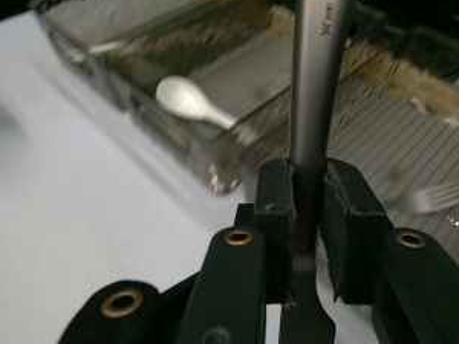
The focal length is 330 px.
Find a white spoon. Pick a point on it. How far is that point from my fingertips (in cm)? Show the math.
Where the fingertips would meet: pixel (298, 179), depth ≈ 11.2 cm
White spoon: pixel (192, 104), depth ≈ 35.7 cm
Ahead = object depth - fingertip depth = 35.7 - 11.2 = 24.5 cm
Right of the fingertips ≈ -9.5 cm
Down from the fingertips ≈ -6.6 cm
Total distance = √(ahead² + right² + down²) = √(24.5² + (-9.5)² + (-6.6)²) = 27.1 cm
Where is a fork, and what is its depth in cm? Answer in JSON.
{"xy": [436, 197], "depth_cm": 30.3}
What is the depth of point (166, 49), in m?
0.36
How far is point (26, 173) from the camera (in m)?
0.32
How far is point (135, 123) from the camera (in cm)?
35.5
